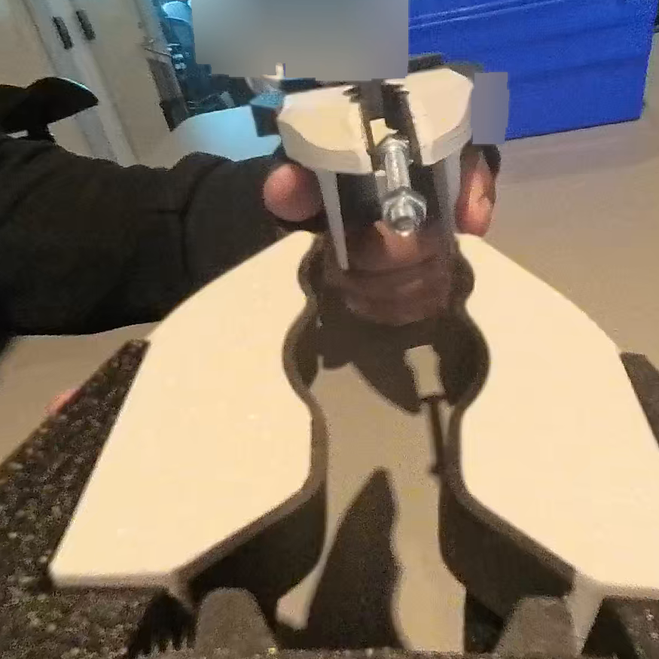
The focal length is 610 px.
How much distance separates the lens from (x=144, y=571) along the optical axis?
66 millimetres

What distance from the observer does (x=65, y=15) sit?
303.5 cm

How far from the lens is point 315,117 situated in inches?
7.17

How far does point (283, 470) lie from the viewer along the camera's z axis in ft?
0.245

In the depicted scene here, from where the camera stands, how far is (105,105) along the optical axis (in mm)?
3249

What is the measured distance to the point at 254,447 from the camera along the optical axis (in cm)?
7.8

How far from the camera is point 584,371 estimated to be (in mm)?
85

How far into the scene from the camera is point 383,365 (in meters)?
0.284

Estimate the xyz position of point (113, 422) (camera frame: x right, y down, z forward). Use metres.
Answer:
(-0.027, 0.011, 0.082)

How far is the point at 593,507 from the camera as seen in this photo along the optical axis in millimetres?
68
